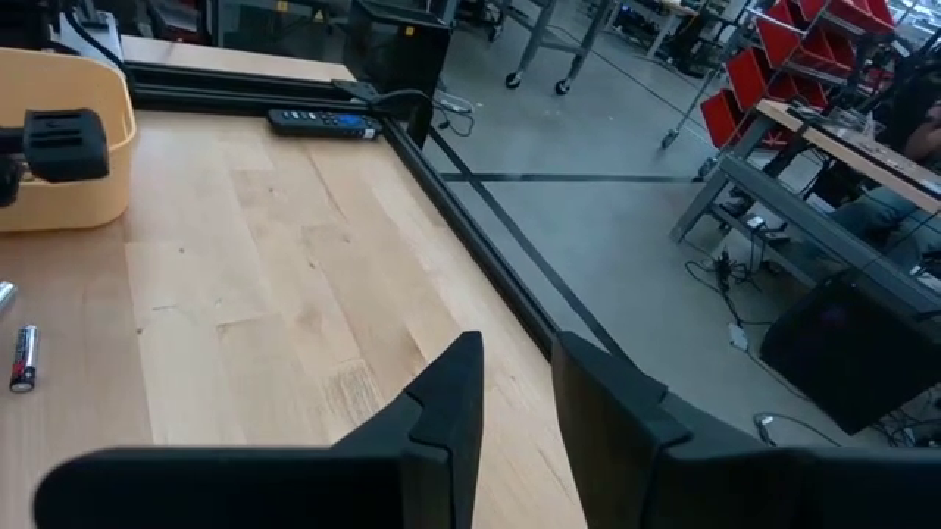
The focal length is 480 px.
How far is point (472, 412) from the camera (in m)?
0.077
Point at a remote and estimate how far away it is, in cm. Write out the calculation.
Location: (291, 122)
Endpoints: (267, 121), (380, 128)
Apparent size = sqrt((380 - 267)^2 + (128 - 121)^2) = 113 px
Physical size: about 13.7 cm
Distance from the camera = focal length * physical size / apparent size = 480 * 13.7 / 113 = 58.2 cm
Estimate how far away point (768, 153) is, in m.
2.804
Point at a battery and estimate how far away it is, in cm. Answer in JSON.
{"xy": [27, 337], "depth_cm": 28.7}
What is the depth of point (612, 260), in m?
2.308
